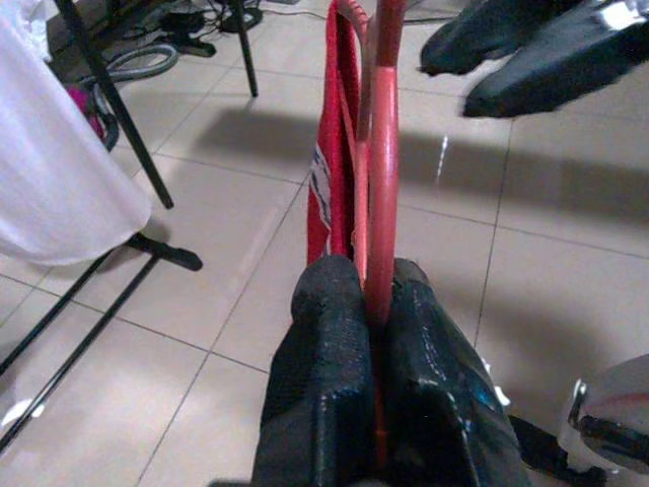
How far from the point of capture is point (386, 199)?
0.224ft

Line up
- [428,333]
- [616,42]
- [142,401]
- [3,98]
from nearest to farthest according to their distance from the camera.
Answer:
[428,333]
[616,42]
[3,98]
[142,401]

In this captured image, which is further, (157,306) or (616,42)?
(157,306)

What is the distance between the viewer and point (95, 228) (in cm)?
88.9

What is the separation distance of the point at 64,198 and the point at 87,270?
1.008 feet

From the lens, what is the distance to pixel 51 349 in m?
0.947

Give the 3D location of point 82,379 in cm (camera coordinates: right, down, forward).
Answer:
(-53.5, 29.3, 90.0)

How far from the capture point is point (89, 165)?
2.573ft

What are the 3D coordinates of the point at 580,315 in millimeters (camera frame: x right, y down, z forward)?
(562, 152, 904)

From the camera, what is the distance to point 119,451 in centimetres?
81.5

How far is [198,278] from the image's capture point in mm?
1027

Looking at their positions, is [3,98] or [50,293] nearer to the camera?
[3,98]

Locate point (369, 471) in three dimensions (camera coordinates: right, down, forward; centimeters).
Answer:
(0.7, 3.5, 6.3)

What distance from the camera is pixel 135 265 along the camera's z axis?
1.064m

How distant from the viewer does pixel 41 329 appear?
3.197ft

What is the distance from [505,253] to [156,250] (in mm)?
885

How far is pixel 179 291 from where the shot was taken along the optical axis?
39.75 inches

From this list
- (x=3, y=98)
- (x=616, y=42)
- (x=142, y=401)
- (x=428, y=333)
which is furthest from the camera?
(x=142, y=401)

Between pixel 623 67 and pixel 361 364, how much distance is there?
0.484 feet

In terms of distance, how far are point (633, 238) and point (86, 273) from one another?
4.499 ft

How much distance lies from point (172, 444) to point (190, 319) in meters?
0.269

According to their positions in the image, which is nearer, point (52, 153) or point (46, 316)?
point (52, 153)

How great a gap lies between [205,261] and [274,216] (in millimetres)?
216
